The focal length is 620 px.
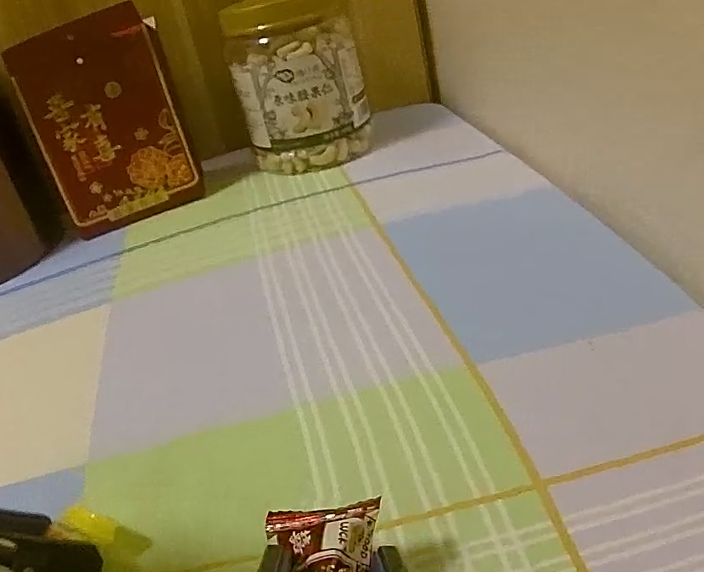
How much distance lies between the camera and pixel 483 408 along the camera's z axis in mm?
242

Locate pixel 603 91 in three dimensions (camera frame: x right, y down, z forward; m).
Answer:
(0.134, -0.110, 0.315)

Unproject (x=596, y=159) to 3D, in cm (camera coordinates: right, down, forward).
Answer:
(14.1, -7.8, 34.8)

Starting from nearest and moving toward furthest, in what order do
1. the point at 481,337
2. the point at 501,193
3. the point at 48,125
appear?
the point at 481,337, the point at 501,193, the point at 48,125

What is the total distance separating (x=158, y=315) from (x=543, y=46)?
28.5 cm

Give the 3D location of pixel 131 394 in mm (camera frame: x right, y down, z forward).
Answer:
(-110, 51, 298)

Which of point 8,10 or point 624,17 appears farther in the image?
point 8,10

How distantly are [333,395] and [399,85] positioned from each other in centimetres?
39.3

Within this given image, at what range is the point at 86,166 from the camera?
45.3 centimetres

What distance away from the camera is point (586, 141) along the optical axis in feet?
1.152

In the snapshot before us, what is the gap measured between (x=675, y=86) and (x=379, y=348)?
0.608 ft

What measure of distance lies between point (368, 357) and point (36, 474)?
0.543ft

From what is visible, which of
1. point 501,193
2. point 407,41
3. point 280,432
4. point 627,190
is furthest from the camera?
point 407,41

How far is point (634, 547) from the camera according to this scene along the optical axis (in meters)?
0.175

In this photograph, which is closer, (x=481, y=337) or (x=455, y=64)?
(x=481, y=337)

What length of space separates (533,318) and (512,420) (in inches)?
2.60

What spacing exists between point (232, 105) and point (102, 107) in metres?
0.139

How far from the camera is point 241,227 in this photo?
42.8 cm

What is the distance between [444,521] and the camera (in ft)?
0.659

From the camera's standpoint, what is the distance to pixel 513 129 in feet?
1.478

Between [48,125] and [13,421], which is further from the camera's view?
[48,125]

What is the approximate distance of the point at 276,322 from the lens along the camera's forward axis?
1.059ft

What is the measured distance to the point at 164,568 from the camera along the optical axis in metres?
0.204
